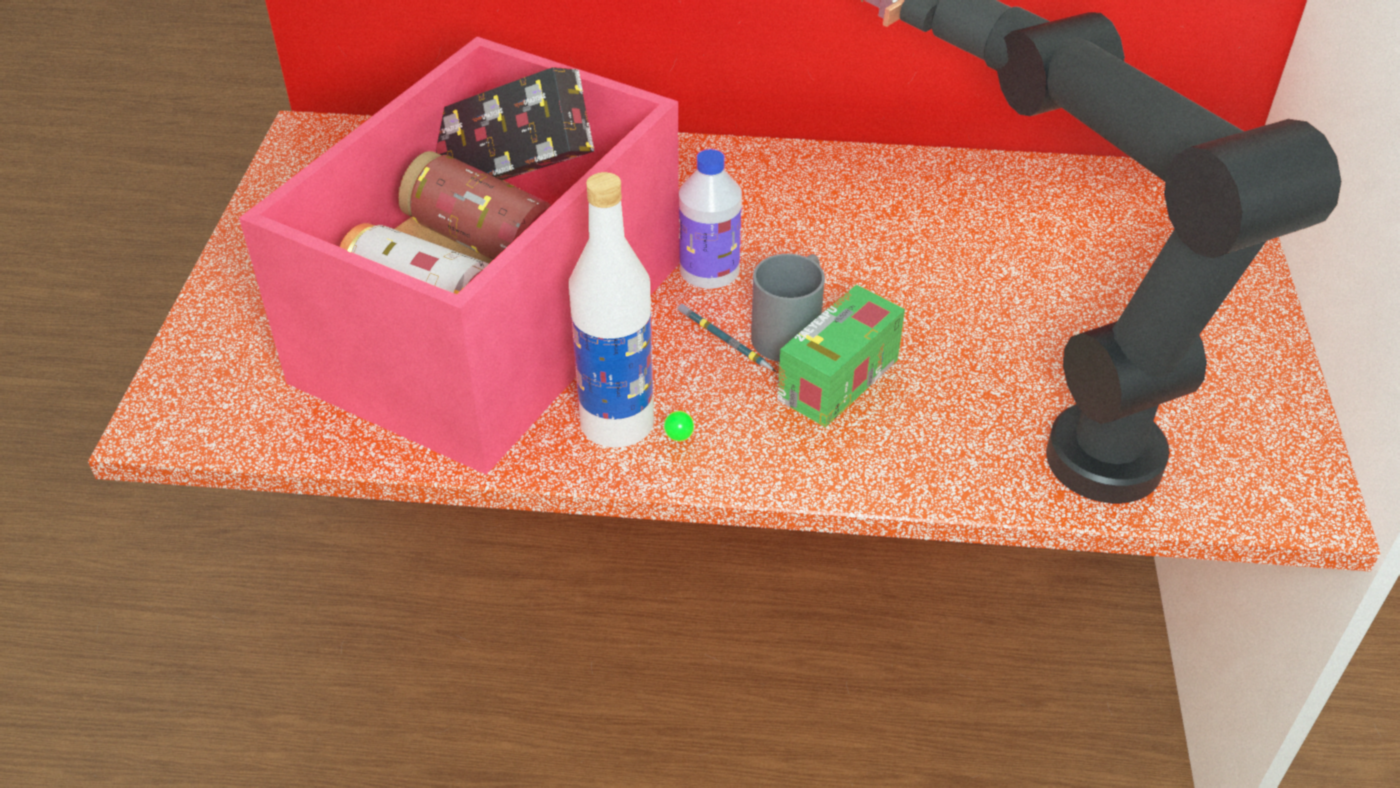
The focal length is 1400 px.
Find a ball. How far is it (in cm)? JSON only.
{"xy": [679, 426], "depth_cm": 140.3}
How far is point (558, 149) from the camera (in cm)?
144.9
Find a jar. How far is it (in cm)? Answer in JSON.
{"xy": [467, 204], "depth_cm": 142.5}
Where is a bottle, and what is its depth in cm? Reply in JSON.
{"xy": [611, 326], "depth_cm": 130.2}
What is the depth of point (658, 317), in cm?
155.9
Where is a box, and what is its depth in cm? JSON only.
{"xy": [519, 125], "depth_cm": 147.4}
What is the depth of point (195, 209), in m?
2.725
